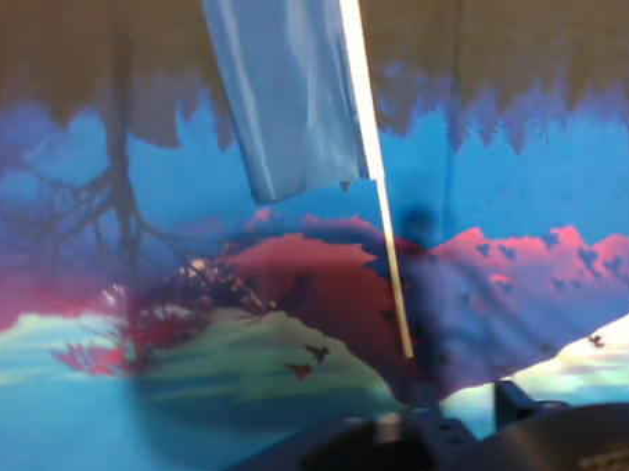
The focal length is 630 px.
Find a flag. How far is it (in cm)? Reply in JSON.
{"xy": [281, 47], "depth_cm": 43.1}
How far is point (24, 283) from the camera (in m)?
0.438
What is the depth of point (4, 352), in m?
0.445
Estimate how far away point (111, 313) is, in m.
0.451
